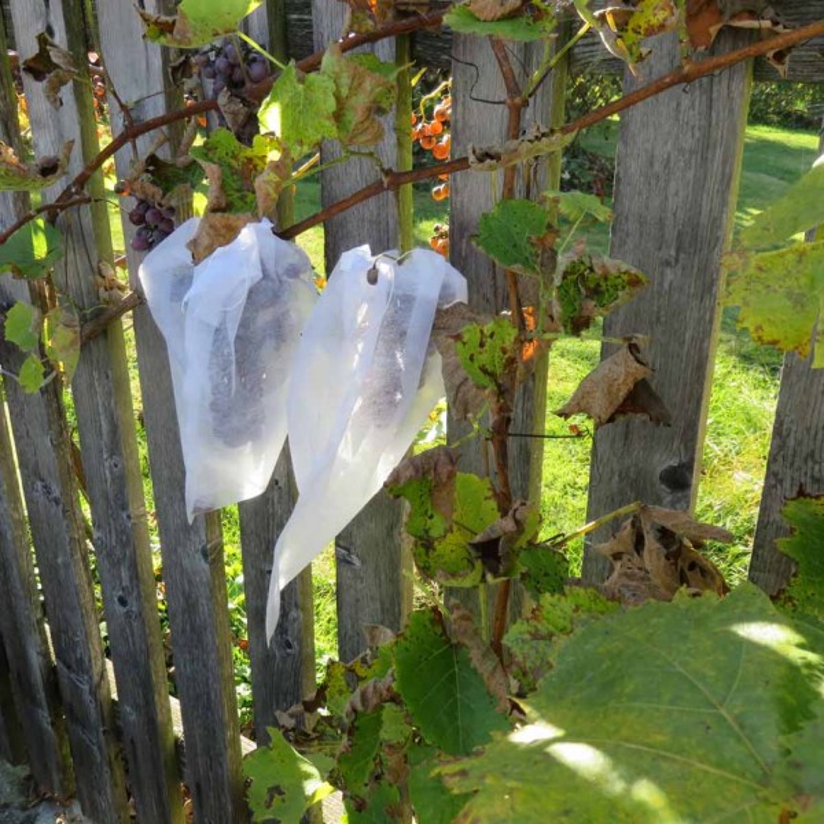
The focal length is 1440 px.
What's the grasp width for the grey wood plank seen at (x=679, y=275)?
8.4 cm.
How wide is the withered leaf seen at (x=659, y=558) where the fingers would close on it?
6.5 cm.
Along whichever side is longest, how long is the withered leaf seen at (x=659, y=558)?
9.4 cm.
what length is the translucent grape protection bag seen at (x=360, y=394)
30.1 cm.
